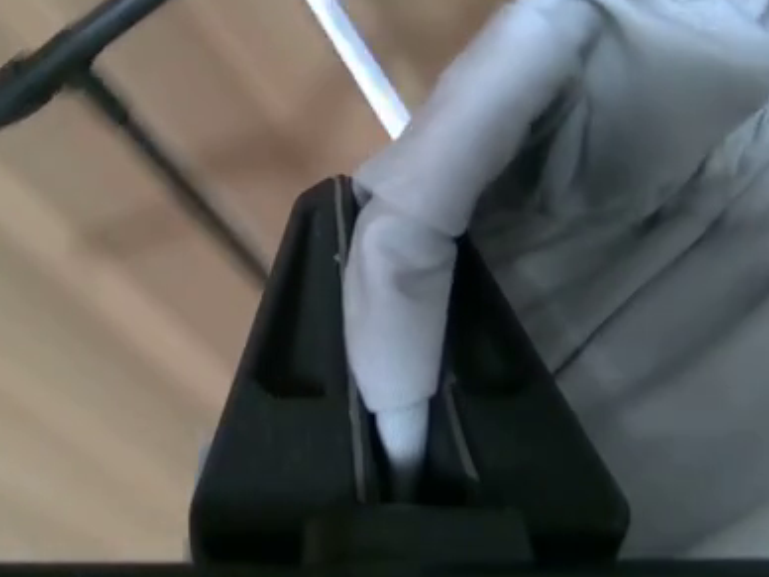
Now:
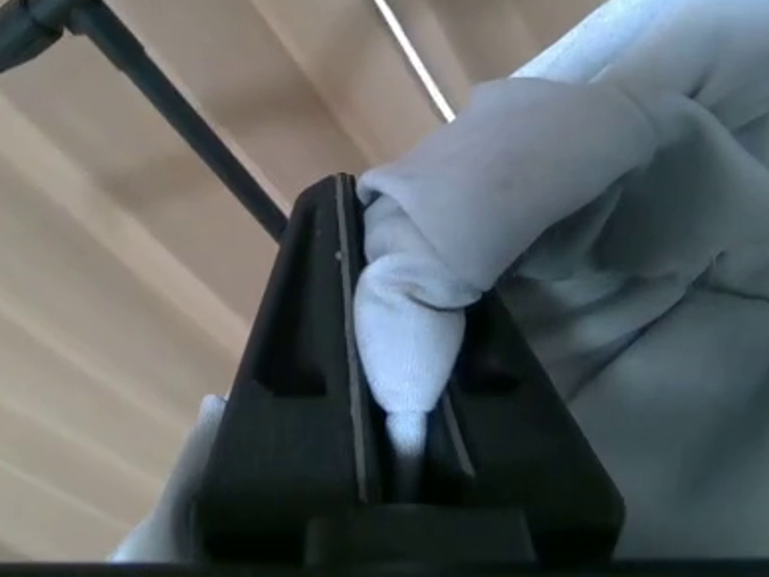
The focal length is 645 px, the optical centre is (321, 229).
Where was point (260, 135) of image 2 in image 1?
[244, 185]
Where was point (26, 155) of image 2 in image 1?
[12, 213]
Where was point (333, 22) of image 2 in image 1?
[311, 83]
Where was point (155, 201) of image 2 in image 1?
[139, 255]
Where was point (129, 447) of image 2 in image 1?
[110, 505]
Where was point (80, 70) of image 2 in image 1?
[67, 130]
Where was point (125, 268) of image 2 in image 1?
[108, 322]
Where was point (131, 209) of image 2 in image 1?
[115, 263]
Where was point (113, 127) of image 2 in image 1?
[99, 185]
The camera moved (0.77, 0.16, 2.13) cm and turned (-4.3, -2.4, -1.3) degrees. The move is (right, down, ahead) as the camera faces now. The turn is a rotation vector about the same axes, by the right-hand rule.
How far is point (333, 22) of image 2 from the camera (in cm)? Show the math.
In image 1: (311, 83)
Lens distortion: small
Without the rotation = (311, 83) rotated by (4.3, 2.4, 1.3) degrees = (342, 31)
Parallax in x = 342 - 333 = 9 px, too small to triangulate
Depth ≈ 57.2 cm
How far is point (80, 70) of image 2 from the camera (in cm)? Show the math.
In image 1: (67, 130)
Lens distortion: small
Without the rotation = (67, 130) rotated by (4.3, 2.4, 1.3) degrees = (97, 76)
Parallax in x = 97 - 80 = 17 px
Pixels from centre = 97 - 321 = -224 px
Depth = (focal length * move right - pixels from centre * move ahead) / parallax = (645 * 0.77 - (-224) * 2.13) / 17 = (496.65 - (-477.12)) / 17 = 973.77 / 17 = 57.3 cm
